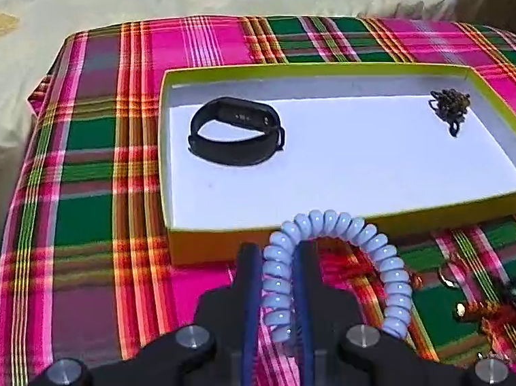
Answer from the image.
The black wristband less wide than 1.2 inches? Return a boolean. False
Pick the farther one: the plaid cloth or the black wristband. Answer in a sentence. I'd go with the black wristband.
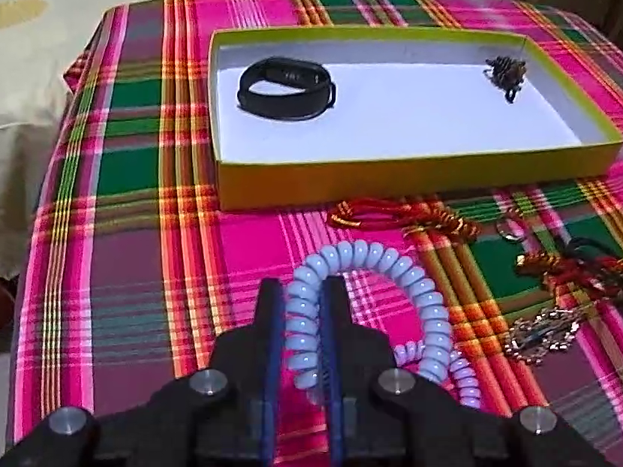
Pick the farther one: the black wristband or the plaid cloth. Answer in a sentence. I'd go with the black wristband.
